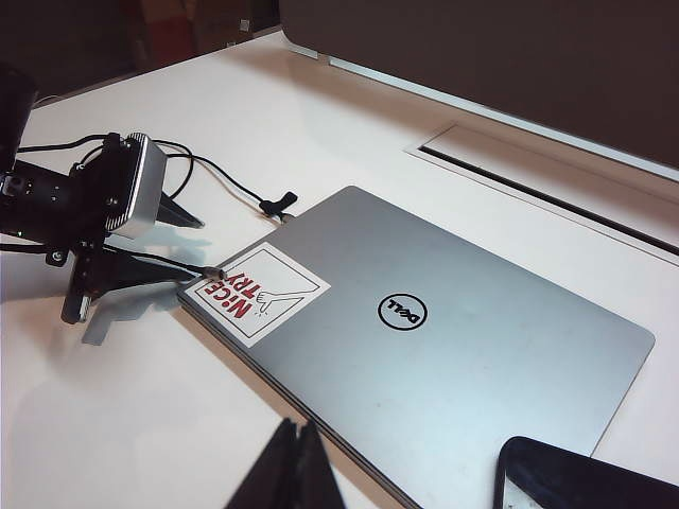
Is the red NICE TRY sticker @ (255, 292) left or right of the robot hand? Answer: Left
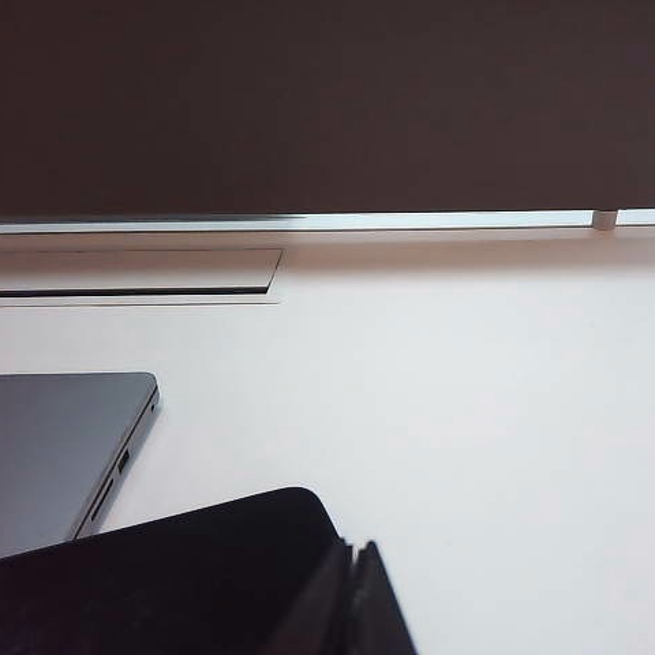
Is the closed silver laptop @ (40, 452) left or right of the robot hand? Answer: Left
